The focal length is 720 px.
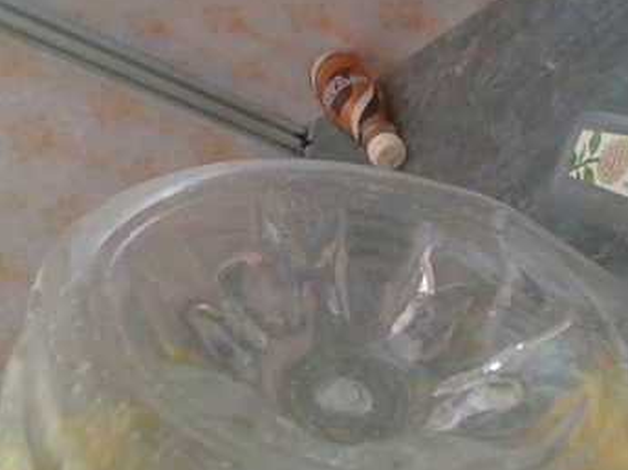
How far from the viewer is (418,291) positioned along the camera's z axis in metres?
0.100

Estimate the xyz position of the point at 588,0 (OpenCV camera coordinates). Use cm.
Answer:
(19.7, -16.7, 48.6)

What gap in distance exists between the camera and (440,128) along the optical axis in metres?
0.604

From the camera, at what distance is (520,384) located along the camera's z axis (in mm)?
87

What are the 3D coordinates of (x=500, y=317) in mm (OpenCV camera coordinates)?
(25, 11, 95)

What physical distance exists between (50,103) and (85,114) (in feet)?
0.124

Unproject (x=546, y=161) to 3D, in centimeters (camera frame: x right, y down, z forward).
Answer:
(15.8, -5.0, 47.5)

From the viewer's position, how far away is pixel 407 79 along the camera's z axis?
2.240 feet

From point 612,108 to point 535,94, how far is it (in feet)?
0.260

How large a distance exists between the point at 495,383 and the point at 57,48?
2.592 ft

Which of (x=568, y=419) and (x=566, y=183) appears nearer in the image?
(x=568, y=419)

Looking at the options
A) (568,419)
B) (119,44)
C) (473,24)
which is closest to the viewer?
(568,419)

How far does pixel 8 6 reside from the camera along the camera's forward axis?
756 mm

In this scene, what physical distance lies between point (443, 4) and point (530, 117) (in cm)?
18.1

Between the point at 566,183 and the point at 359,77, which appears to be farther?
the point at 359,77

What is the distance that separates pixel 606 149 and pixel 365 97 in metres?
0.340

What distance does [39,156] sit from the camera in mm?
769

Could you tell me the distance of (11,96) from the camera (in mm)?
765

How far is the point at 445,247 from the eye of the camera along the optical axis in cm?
10.2

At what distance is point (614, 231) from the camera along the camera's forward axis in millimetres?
407

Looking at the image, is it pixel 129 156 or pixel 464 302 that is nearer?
pixel 464 302

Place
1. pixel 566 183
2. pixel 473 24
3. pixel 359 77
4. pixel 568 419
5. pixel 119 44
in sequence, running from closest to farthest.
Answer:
pixel 568 419 < pixel 566 183 < pixel 473 24 < pixel 359 77 < pixel 119 44
